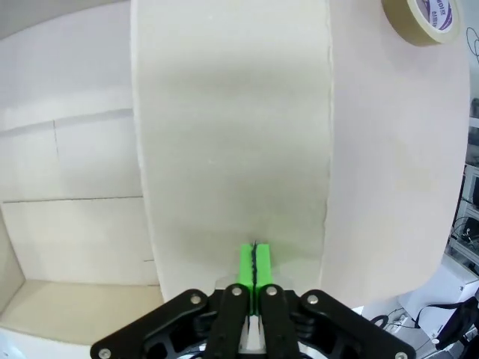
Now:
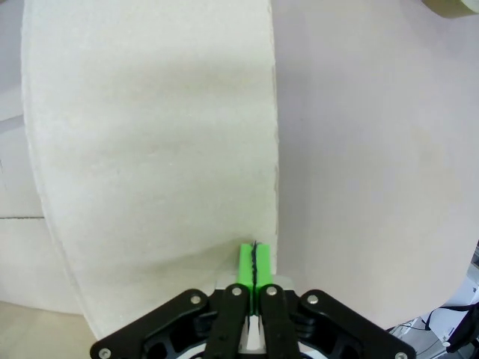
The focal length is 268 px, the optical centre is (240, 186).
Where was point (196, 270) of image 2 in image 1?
[234, 227]
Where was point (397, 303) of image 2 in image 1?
[379, 278]
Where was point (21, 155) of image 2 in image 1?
[80, 147]
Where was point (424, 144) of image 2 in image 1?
[396, 147]
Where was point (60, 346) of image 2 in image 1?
[101, 310]
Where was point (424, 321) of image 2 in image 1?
[414, 319]
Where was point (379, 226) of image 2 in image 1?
[360, 209]
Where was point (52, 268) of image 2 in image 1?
[97, 243]
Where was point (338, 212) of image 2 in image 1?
[328, 197]
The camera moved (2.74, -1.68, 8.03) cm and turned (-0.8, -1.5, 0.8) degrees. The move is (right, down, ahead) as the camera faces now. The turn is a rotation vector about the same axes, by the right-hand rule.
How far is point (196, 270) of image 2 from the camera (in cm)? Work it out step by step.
In image 1: (234, 227)
Lens distortion: small
With the camera's turn undone = (234, 227) rotated by (0.8, 1.5, -0.8) degrees = (242, 223)
Parallax in y = 223 − 270 = -47 px
Pixels from centre = 223 − 186 = 37 px
Depth = (focal length × move down − pixels from centre × move ahead) / parallax = (268 × (-1.68) − 37 × 8.03) / (-47) = (-450.24 − 297.11) / (-47) = -747.35 / (-47) = 15.9 cm
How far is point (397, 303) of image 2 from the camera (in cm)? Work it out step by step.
In image 1: (379, 278)
Lens distortion: too large to triangulate
Depth by eye ≈ 29.3 cm
